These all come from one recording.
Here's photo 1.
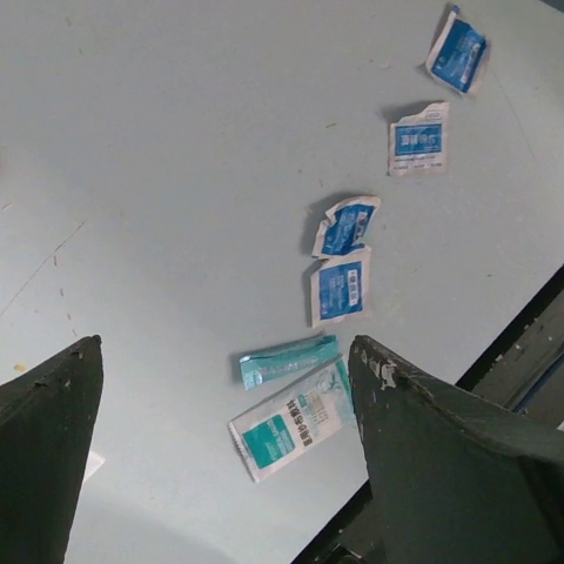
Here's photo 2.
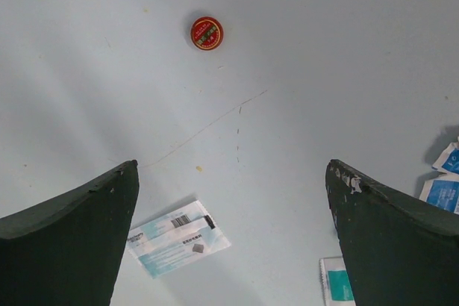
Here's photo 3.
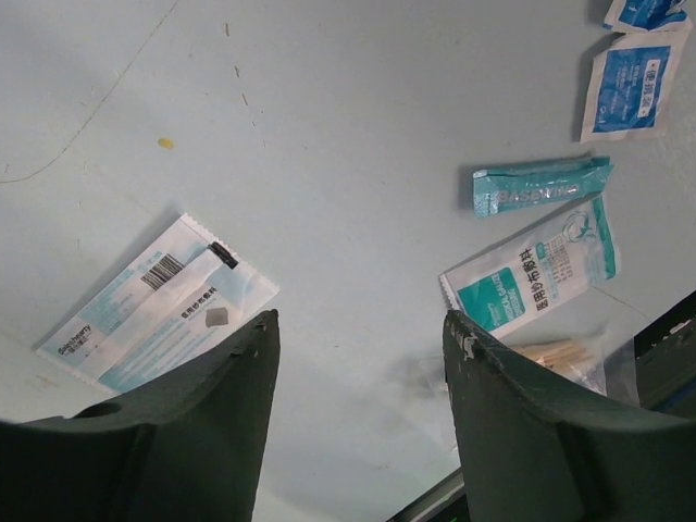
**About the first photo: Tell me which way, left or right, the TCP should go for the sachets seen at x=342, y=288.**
Right

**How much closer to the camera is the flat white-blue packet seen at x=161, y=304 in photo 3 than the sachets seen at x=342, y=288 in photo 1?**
13.7 centimeters

